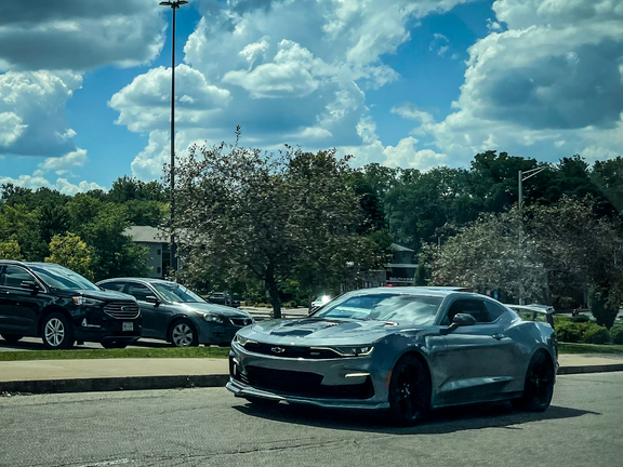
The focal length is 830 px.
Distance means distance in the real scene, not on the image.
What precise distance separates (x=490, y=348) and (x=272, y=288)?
12927 mm

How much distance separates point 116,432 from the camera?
7.30m

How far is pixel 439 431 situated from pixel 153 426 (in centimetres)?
283

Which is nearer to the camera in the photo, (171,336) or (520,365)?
(520,365)

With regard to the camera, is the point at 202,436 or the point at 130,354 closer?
the point at 202,436

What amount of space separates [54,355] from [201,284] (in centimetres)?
1075

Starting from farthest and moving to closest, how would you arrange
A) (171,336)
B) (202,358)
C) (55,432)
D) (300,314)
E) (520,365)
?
(300,314), (171,336), (202,358), (520,365), (55,432)

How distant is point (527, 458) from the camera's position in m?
7.02

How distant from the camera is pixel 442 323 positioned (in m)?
9.26

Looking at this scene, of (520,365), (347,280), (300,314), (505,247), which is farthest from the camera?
(300,314)

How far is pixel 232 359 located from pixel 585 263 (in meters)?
25.7

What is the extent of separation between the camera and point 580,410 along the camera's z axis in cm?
1075

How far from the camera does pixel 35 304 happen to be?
1605 cm

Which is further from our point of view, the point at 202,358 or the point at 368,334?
the point at 202,358

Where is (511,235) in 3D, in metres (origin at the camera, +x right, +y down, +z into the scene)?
(8.05, 0.07, 33.29)

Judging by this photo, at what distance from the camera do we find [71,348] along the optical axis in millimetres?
16316

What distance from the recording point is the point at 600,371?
769 inches

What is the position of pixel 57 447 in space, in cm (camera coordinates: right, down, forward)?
(-200, 169, 656)

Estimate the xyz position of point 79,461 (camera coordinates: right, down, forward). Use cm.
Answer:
(-169, 166, 606)

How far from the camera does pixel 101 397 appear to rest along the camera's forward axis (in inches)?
387

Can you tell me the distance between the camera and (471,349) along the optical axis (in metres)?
9.36

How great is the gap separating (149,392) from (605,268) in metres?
26.4

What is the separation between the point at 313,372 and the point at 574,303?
238 ft
